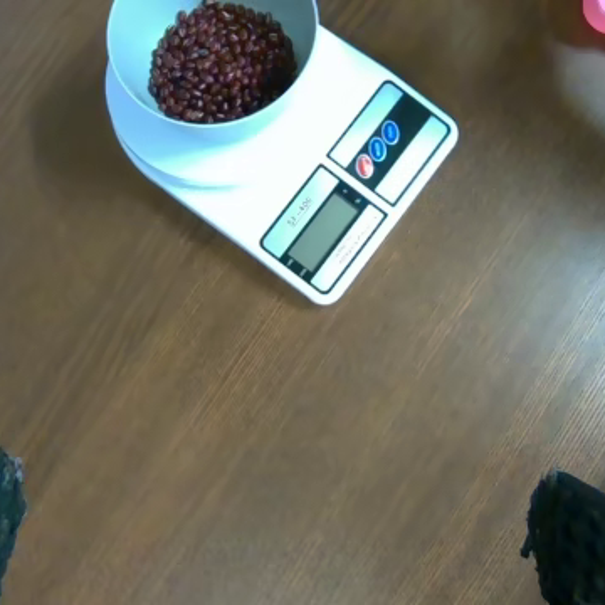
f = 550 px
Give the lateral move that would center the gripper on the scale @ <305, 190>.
To line the gripper up with the scale @ <305, 190>, it needs to move 0.5 inches to the right.
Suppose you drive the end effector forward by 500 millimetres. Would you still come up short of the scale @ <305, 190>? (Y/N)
N
